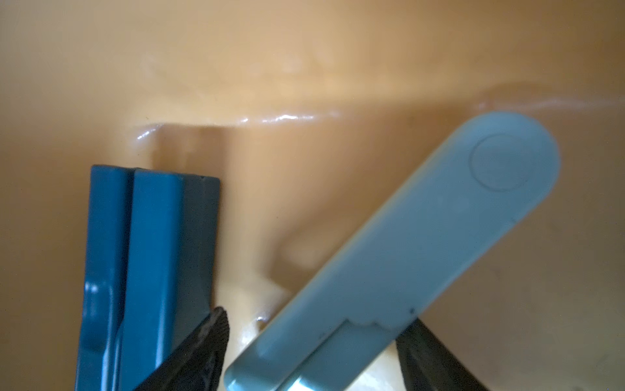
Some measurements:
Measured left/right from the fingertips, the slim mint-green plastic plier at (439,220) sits 42 mm right.
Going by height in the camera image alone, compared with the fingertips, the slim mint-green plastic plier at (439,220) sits higher.
